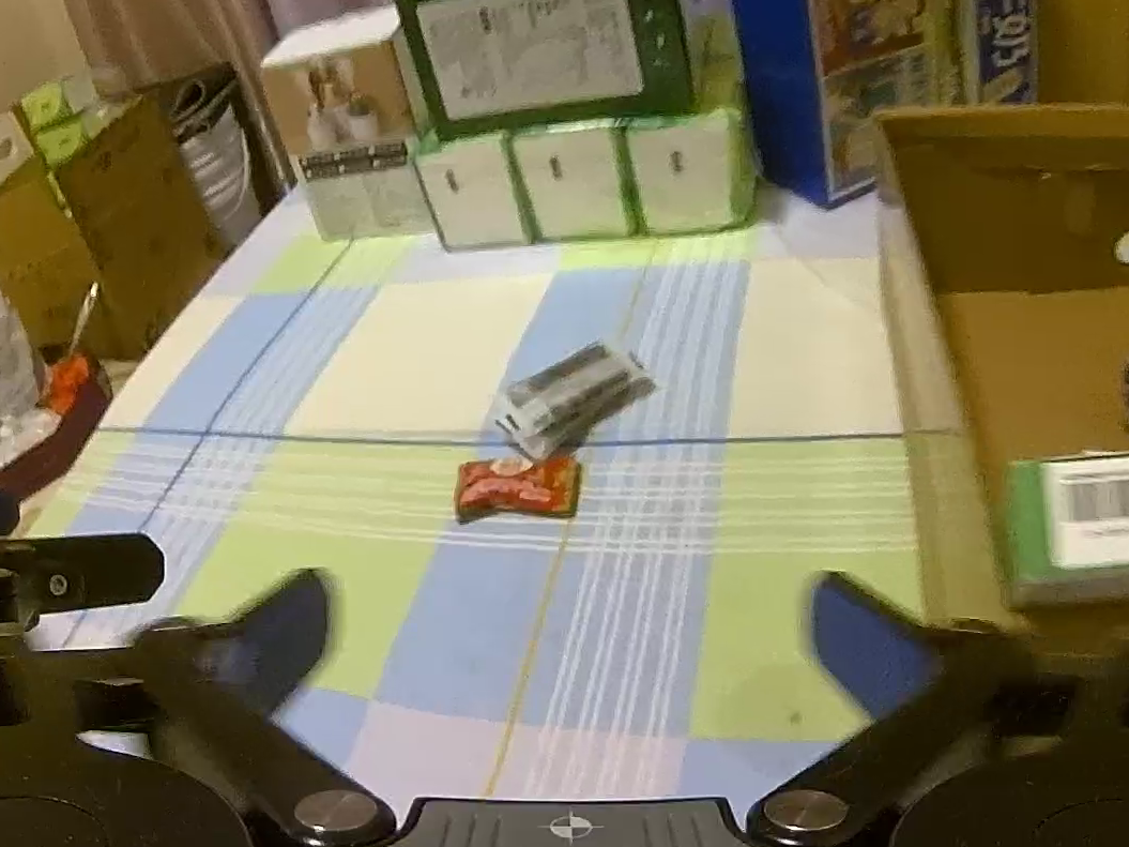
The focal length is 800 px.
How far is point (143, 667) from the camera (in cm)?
7.5
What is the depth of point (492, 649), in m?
0.357
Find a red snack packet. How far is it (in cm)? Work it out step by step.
Location: (491, 485)
Edges: (456, 490), (579, 484)
Apparent size = √((579 - 456)² + (490 - 484)²) = 123 px
Actual size ≈ 6.7 cm
Distance from the camera = focal length · actual size / apparent size = 800 · 6.7 / 123 = 43.6 cm
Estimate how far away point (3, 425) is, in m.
1.030
